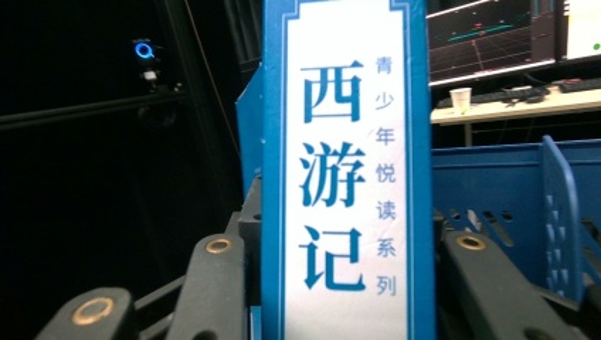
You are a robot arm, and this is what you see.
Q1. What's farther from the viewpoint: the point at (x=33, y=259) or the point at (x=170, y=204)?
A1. The point at (x=170, y=204).

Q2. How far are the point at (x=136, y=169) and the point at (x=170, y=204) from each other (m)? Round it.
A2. About 0.2m.

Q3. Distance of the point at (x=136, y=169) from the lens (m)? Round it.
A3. About 1.3m.

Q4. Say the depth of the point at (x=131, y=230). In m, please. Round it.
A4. About 1.2m.

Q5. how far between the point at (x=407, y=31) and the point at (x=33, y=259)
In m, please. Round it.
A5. About 1.3m.

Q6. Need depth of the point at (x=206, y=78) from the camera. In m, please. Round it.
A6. About 1.4m.

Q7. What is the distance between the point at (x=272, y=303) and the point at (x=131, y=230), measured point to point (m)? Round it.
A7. About 1.4m.

